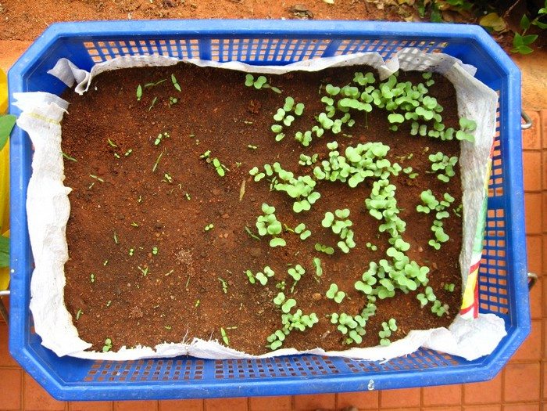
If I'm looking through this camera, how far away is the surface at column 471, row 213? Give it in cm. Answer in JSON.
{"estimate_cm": 86}
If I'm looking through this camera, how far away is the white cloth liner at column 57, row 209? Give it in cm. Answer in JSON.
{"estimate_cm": 83}
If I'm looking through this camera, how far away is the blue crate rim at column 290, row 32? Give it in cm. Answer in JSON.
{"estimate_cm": 77}
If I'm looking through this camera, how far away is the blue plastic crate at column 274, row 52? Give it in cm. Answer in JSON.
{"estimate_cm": 84}
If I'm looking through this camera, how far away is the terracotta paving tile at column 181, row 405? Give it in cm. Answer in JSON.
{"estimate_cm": 99}
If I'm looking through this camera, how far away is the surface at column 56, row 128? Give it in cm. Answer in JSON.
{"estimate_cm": 83}
